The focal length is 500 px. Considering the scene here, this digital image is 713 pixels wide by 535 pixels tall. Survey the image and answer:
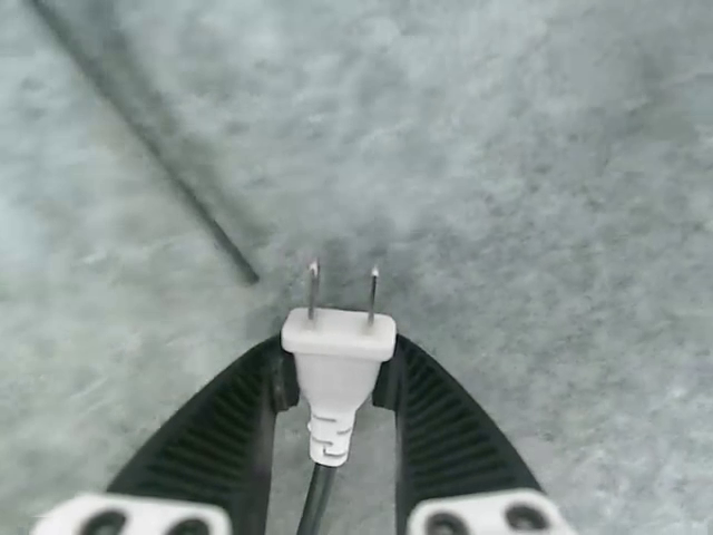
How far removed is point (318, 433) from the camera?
0.120 meters

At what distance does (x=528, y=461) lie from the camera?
0.146 m

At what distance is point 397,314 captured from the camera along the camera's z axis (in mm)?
124

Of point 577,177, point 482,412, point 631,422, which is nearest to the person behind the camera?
point 482,412

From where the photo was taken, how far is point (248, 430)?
0.310ft

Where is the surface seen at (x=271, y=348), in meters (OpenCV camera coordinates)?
(-0.022, 0.018, 0.114)

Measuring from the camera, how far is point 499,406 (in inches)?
5.40

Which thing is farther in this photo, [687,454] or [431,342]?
[687,454]

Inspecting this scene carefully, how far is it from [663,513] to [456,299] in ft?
0.347

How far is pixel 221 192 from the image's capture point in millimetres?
109

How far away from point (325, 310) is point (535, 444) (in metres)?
0.077

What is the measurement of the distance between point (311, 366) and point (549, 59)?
0.083m

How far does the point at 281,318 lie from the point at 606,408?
0.309 ft

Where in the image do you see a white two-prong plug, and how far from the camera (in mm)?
(337, 346), 107 mm

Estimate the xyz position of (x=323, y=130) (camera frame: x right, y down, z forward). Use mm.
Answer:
(-9, -29, 107)

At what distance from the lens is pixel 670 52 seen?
0.109 metres

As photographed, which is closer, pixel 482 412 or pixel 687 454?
pixel 482 412

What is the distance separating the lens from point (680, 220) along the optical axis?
0.123m
